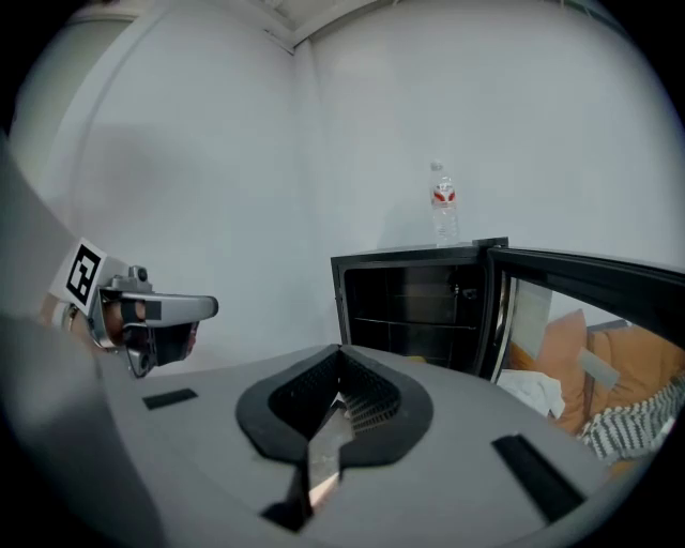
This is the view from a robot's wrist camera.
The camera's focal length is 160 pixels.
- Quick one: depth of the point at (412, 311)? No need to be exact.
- 62 centimeters.
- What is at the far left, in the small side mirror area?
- It is a black-and-white square marker attached to a metal device.
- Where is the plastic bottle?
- On top of the black cabinet
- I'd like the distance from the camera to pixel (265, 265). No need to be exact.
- 60 centimeters.
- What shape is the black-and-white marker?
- Square
